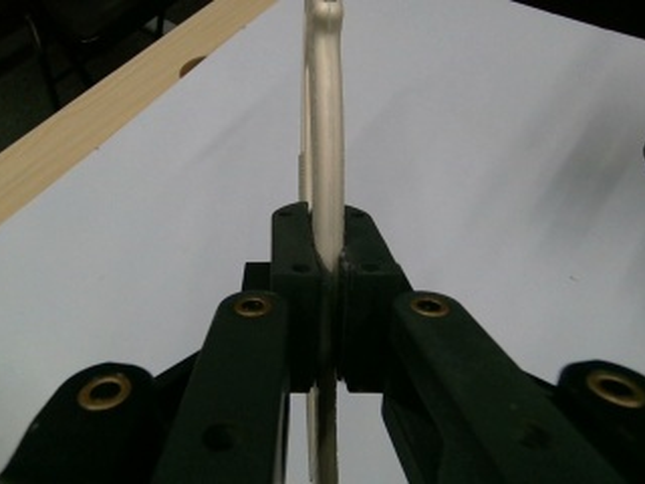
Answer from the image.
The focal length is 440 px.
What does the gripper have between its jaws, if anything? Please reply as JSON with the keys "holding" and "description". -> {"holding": true, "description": "a long, slender, pale cream or whitish object"}
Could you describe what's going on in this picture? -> A dark gripper with brass-coloured rings at its joints is seen from above, over a plain white surface. A long, pale, slender object runs between its jaws. A strip of light wood crosses the upper left, with a dim area beyond it.
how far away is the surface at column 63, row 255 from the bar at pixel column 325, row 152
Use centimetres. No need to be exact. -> Going straight from the bar at pixel column 325, row 152 to the surface at column 63, row 255 covers 31 centimeters.
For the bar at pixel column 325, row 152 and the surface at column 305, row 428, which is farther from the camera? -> Of the bar at pixel column 325, row 152 and the surface at column 305, row 428, the more remote from the camera is the surface at column 305, row 428.
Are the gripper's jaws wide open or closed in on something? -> Closed in on something
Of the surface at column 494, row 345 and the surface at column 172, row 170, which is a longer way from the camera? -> Given the surface at column 494, row 345 and the surface at column 172, row 170, the farther one from the lens is the surface at column 172, row 170.
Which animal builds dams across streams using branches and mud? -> Beavers build dams across streams using branches and mud.
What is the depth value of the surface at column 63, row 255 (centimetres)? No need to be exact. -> From the lens, the surface at column 63, row 255 is about 32 centimeters away.
